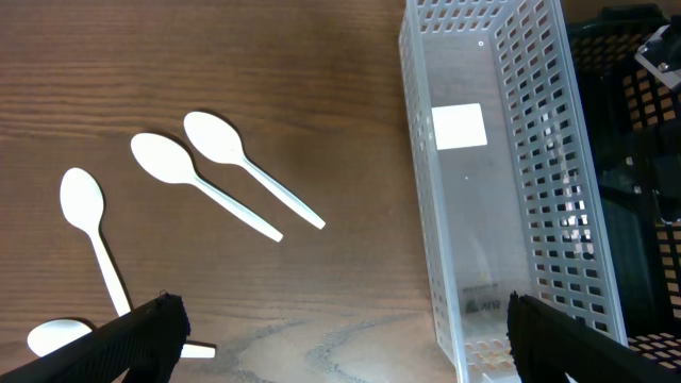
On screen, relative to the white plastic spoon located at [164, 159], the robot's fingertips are lower.
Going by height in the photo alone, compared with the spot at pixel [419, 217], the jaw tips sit lower.
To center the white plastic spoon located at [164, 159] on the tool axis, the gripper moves 173 mm left and 46 mm down.
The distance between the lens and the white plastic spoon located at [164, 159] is 334 mm.
